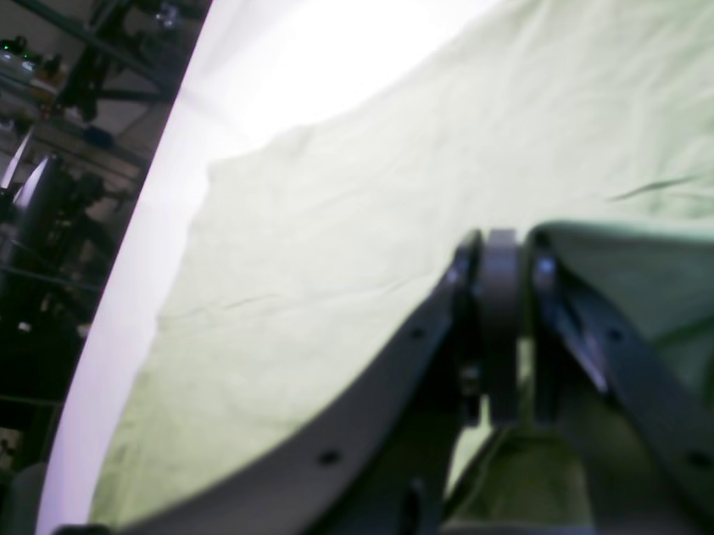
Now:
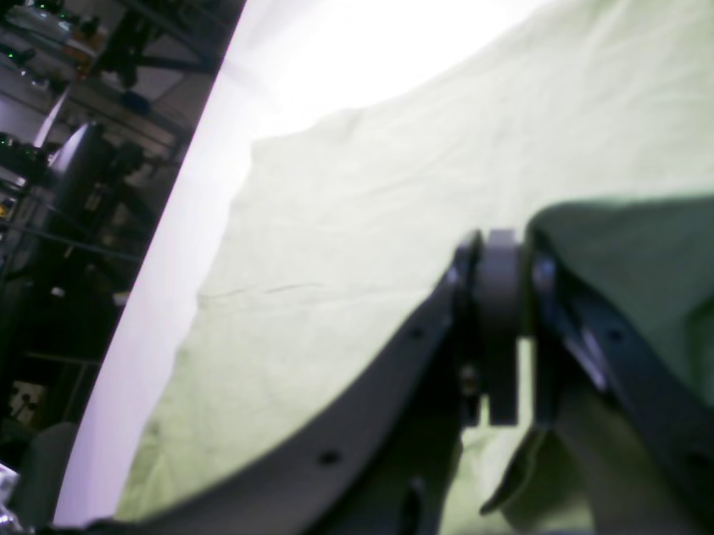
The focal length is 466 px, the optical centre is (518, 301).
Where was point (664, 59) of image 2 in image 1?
[580, 62]
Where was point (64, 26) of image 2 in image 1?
[28, 66]
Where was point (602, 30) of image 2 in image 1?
[527, 40]
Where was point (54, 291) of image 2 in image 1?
[21, 326]
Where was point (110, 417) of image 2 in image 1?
[75, 447]
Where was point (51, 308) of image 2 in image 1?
[18, 343]
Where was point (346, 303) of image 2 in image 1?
[300, 312]
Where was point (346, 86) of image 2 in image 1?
[298, 106]
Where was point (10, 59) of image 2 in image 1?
out of view
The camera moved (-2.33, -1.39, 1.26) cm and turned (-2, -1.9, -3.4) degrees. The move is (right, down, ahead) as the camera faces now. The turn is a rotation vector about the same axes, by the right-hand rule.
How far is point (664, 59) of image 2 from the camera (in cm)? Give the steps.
In image 1: (580, 62)
Lens distortion: small
Without the rotation = (580, 62) rotated by (2, 1.9, 3.4) degrees = (612, 44)
Disparity in x = 612 - 664 = -52 px
Pixels from centre = 612 - 518 = 94 px
Depth = (focal length · move right - pixels from centre · move ahead) / disparity = (466 · (-2.33) - 94 · 1.26) / (-52) = (-1085.78 - 118.44) / (-52) = -1204.22 / (-52) = 23.2 cm
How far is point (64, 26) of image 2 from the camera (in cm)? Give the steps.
In image 1: (28, 66)
Lens distortion: too large to triangulate
Depth ≈ 258.4 cm
